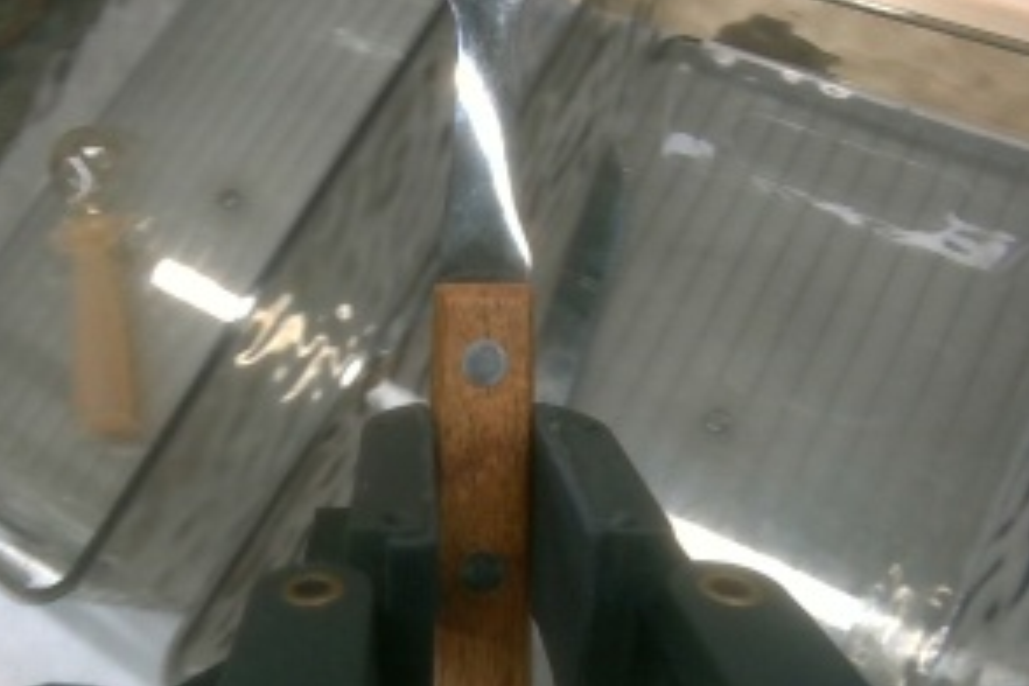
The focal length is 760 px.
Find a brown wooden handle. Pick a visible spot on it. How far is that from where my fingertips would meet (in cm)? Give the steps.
Where the fingertips would meet: at (471, 471), depth ≈ 11.2 cm
Brown wooden handle: at (106, 393), depth ≈ 24.9 cm
Forward = object depth − fingertip depth = 24.9 − 11.2 = 13.7 cm
Right of the fingertips ≈ -10.9 cm
Down from the fingertips ≈ -1.5 cm
Distance = √(forward² + right² + down²) = √(13.7² + (-10.9)² + (-1.5)²) = 17.6 cm
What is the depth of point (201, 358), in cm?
26.0
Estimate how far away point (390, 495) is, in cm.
7.7
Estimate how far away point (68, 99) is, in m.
0.300
